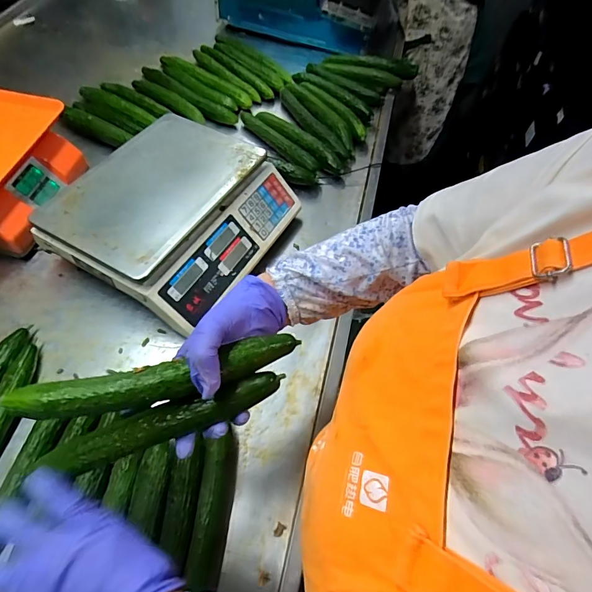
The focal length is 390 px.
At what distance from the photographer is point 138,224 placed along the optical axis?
0.579 meters

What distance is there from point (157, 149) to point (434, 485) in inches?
25.51

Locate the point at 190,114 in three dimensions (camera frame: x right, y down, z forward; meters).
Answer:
(-0.238, -0.411, 0.874)

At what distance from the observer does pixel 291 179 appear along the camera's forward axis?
77.6cm

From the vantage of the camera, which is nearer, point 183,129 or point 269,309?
point 269,309

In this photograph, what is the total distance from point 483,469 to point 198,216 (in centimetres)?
50.8

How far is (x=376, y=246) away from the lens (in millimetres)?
397

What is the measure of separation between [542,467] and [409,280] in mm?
253

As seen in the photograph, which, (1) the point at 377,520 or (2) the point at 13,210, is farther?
(2) the point at 13,210

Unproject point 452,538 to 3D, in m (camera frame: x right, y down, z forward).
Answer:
(0.074, 0.114, 0.181)

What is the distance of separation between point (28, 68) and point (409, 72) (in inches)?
39.64

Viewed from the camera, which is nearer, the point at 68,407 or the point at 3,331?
the point at 68,407

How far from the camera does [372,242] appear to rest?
0.400 meters

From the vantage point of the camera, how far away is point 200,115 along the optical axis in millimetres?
872

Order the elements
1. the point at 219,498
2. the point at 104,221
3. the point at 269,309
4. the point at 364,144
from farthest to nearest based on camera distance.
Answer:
the point at 364,144
the point at 104,221
the point at 219,498
the point at 269,309

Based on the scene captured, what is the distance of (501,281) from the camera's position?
22.9 cm

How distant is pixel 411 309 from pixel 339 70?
2.872 feet

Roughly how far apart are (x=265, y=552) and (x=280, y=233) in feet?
1.560

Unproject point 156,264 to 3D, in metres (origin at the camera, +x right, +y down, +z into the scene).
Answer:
(-0.197, -0.044, 0.543)

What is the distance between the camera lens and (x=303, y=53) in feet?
3.431

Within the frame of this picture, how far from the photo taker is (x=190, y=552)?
1.405 feet

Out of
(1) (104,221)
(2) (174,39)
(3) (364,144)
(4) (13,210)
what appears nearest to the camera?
(1) (104,221)

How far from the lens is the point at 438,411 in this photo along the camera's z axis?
0.220 m
